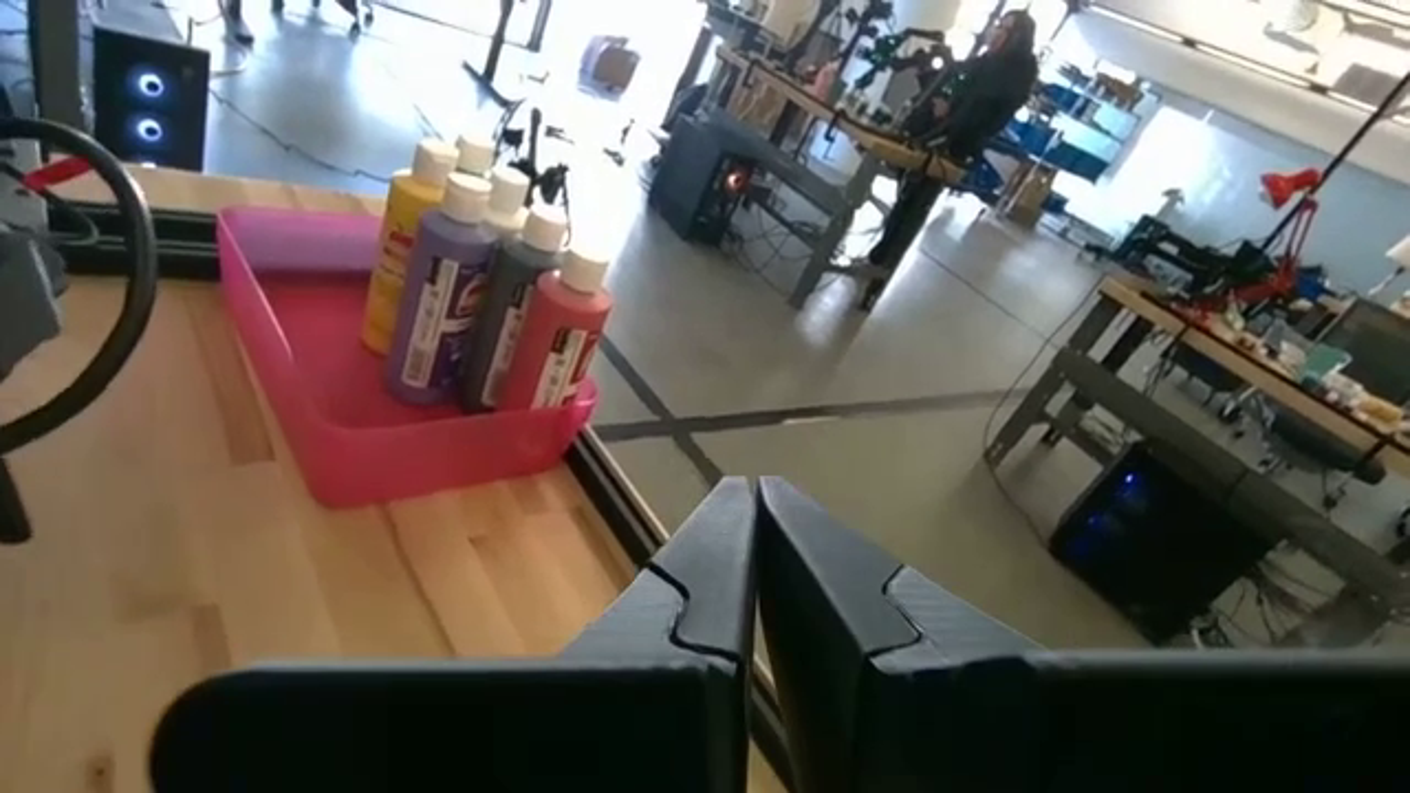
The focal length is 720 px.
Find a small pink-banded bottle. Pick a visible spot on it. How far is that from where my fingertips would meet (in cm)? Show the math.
Where the fingertips would meet: at (770, 511), depth ≈ 10.9 cm
Small pink-banded bottle: at (569, 307), depth ≈ 44.0 cm
Forward = object depth - fingertip depth = 44.0 - 10.9 = 33.1 cm
Right of the fingertips ≈ -9.1 cm
Down from the fingertips ≈ -6.9 cm
Distance = sqrt(forward^2 + right^2 + down^2) = sqrt(33.1^2 + (-9.1)^2 + (-6.9)^2) = 35.0 cm
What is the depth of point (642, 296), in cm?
285.9
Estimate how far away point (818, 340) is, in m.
3.189
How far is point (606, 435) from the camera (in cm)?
202.6
